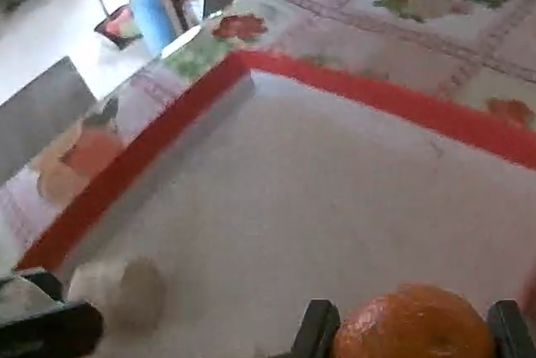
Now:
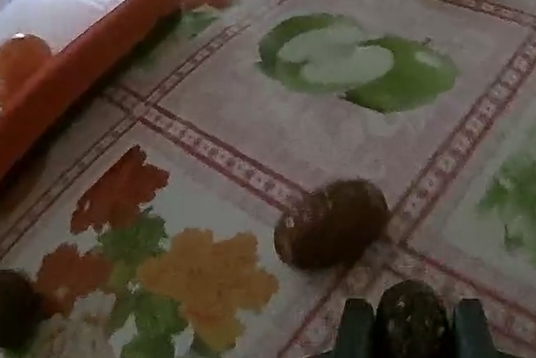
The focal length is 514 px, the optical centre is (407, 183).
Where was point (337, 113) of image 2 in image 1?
out of view
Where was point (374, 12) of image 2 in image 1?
out of view
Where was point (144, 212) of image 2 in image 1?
out of view
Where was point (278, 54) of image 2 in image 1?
out of view
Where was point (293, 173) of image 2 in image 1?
out of view
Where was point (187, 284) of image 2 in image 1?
out of view
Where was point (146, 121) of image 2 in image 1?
out of view
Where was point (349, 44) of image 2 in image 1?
out of view
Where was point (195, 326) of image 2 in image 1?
out of view
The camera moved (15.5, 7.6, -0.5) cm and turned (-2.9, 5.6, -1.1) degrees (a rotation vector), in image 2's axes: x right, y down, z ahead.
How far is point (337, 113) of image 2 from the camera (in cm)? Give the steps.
In image 1: out of view, so can't triangulate
Depth by eye: about 17.6 cm
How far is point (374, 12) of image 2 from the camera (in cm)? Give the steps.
In image 1: out of view, so can't triangulate
Depth by eye: about 21.3 cm
